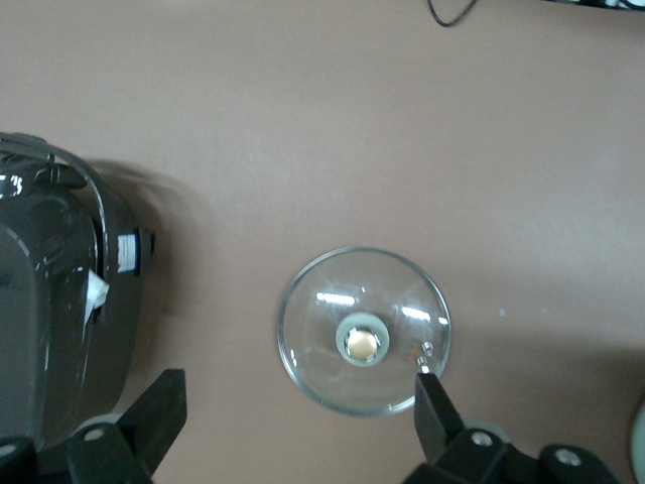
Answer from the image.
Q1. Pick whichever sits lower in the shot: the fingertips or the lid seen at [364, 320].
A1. the fingertips

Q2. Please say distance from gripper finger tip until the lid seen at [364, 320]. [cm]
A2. 35.5

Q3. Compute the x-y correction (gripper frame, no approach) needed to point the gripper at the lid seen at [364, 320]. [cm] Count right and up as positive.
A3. [6.0, -6.5]

